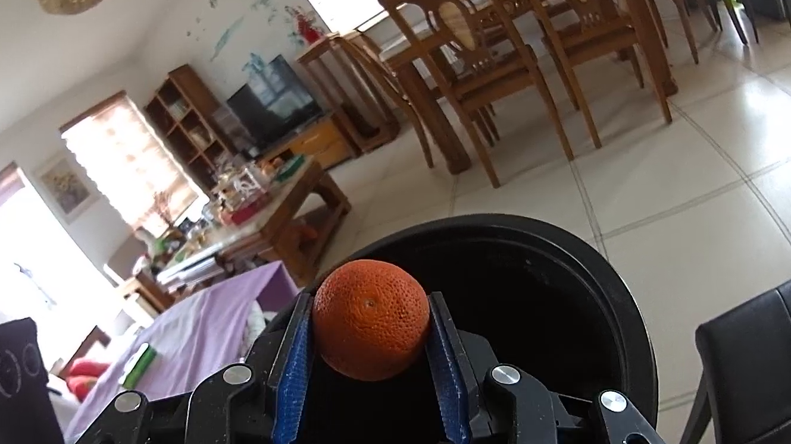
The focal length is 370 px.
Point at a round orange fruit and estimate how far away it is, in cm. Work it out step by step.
Pixel: (371, 310)
Edge pixels: (360, 379), (380, 260)
Apparent size = √((380 - 360)² + (379 - 260)²) = 121 px
True size ≈ 3.7 cm
Depth = focal length × true size / apparent size = 370 × 3.7 / 121 = 11.3 cm
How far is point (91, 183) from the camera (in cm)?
348.6
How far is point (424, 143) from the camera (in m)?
2.381
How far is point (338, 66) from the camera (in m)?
3.417
